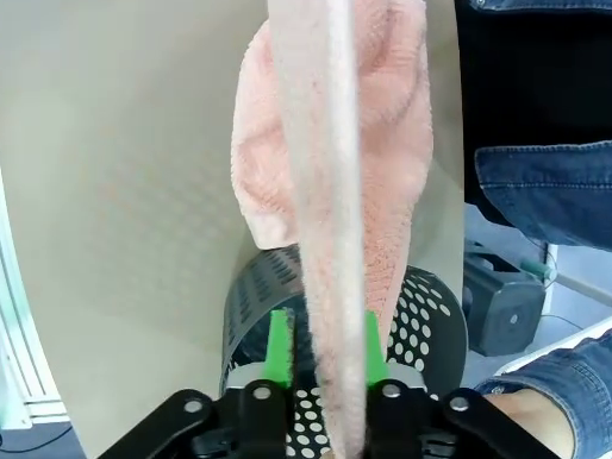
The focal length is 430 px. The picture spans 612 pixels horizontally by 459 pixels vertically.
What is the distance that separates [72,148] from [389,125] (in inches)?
13.76

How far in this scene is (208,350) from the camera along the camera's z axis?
1.726 ft

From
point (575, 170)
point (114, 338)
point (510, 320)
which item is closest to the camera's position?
point (575, 170)

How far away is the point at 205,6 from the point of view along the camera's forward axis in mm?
434

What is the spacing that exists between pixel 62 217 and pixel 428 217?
46.8 cm

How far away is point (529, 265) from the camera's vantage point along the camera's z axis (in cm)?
171.6

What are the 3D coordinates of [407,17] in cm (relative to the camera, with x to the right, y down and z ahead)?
(11.0, -23.0, 41.7)

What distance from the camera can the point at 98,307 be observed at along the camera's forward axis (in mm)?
474

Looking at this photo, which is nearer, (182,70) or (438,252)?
(182,70)

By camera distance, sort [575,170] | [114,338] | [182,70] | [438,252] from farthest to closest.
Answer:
[438,252] → [114,338] → [182,70] → [575,170]

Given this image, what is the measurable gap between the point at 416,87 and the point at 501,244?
1532mm

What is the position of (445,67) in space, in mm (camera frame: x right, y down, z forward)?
(189, -220, 532)

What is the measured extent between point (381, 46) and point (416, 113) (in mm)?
81

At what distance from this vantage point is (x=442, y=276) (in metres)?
0.604

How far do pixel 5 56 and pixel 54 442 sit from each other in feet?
5.835

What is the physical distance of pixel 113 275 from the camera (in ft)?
1.548

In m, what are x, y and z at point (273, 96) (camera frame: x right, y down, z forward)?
(-0.036, -0.144, 0.451)

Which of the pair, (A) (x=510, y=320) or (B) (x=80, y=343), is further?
(A) (x=510, y=320)

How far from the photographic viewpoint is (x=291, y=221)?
49.0cm

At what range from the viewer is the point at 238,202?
49.5 centimetres

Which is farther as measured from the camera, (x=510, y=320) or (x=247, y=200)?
(x=510, y=320)

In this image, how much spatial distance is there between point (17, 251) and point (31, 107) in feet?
0.557

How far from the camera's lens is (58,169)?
0.428 metres
